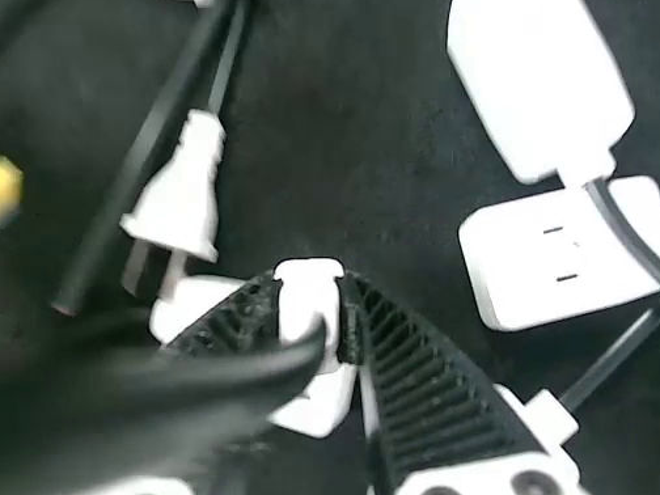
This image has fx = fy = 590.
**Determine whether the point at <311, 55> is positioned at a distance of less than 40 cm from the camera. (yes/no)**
Yes.

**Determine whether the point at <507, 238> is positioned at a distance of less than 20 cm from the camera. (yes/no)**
Yes.

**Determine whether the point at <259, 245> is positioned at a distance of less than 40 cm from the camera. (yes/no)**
Yes.

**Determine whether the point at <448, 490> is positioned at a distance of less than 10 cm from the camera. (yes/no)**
Yes.

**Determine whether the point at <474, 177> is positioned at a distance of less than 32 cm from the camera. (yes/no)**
Yes.

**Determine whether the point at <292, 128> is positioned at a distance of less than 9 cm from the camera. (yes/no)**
No.

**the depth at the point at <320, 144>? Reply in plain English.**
17.4 cm from the camera.

